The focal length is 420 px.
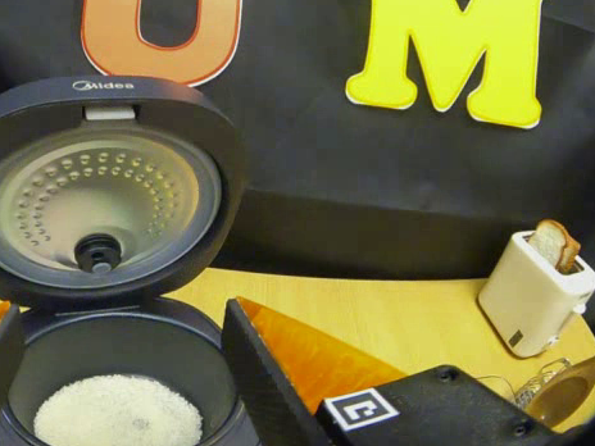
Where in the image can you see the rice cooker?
[119, 369]

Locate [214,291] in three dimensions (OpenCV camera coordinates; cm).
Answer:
(-12.7, 12.7, 64.7)

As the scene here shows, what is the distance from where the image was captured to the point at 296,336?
13.7 cm

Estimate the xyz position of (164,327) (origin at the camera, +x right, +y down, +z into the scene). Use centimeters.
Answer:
(-10.8, 10.8, 33.7)

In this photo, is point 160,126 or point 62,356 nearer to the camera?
point 160,126

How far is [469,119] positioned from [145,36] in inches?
21.75

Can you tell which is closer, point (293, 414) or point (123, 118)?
point (293, 414)

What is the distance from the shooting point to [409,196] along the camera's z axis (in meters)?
0.645

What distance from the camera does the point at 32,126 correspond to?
7.28 inches

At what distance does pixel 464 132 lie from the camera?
1.939 feet

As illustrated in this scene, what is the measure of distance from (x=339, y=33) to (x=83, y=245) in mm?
489

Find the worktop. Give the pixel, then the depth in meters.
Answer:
(414, 318), 0.657 meters

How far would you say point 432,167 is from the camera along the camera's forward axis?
622 mm

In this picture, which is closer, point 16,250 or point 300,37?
point 16,250

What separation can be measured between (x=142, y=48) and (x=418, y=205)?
54.4 cm

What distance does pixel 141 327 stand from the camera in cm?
33.7

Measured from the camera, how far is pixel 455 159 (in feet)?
2.010

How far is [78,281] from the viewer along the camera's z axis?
0.314 metres

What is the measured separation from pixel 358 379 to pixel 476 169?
23.23 inches
